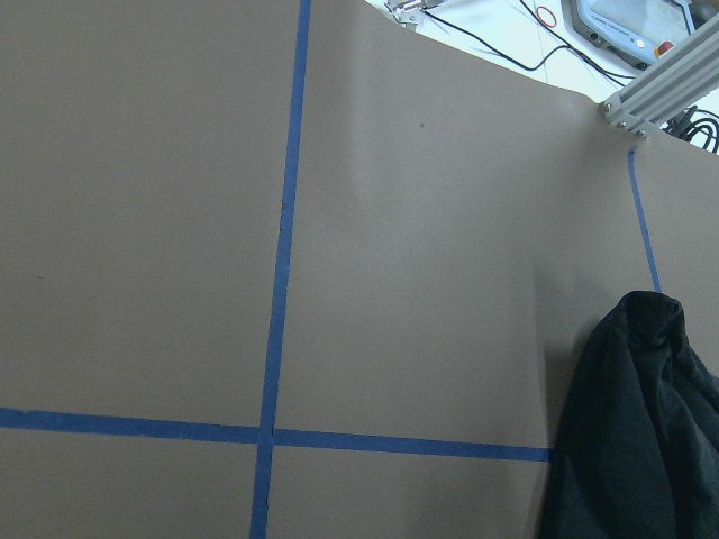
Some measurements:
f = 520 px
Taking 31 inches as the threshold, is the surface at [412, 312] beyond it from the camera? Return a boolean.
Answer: false
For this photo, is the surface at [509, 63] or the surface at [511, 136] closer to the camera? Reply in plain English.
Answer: The surface at [511, 136] is nearer the lens.
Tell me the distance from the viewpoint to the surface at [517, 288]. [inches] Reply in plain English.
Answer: About 18.0 inches from the camera.
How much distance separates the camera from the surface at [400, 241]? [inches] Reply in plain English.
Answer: About 16.7 inches.
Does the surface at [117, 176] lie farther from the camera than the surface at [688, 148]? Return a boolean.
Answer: false
